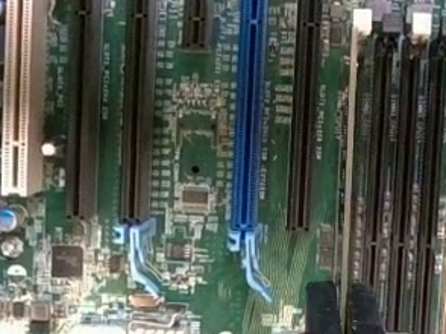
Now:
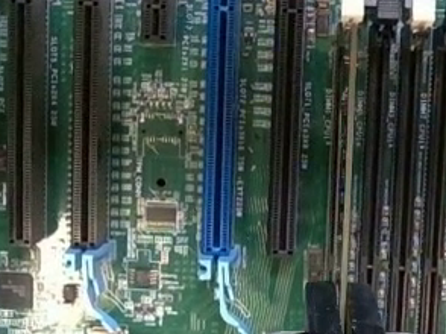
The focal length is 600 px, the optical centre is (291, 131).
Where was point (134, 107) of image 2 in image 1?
[173, 104]
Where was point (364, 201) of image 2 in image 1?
[369, 187]
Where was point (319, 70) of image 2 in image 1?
[332, 75]
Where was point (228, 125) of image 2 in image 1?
[254, 120]
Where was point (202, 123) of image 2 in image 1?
[232, 119]
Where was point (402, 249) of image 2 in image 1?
[401, 229]
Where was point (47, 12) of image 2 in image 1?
[102, 23]
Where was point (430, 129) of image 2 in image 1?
[426, 126]
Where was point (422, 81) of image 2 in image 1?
[419, 85]
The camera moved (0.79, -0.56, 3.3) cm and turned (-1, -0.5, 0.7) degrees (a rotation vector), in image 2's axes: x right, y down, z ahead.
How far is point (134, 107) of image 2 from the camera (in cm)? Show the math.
Match in image 1: (173, 104)
Lens distortion: small
Without the rotation = (173, 104) rotated by (1, 0.5, -0.7) degrees = (178, 95)
Parallax in x = 178 - 134 = 44 px
Pixels from centre = 178 - 291 = -113 px
Depth = (focal length * move right - pixels from centre * move ahead) / parallax = (600 * 0.79 - (-113) * 3.3) / 44 = (474 - (-372.9)) / 44 = 846.9 / 44 = 19.2 cm
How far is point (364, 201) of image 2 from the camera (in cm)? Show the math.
Match in image 1: (369, 187)
Lens distortion: small
Without the rotation = (369, 187) rotated by (1, 0.5, -0.7) degrees = (375, 176)
Parallax in y = 176 - 201 = -25 px
Pixels from centre = 176 - 131 = 45 px
Depth = (focal length * move down - pixels from centre * move ahead) / parallax = (600 * (-0.56) - 45 * 3.3) / (-25) = (-336 - 148.5) / (-25) = -484.5 / (-25) = 19.4 cm
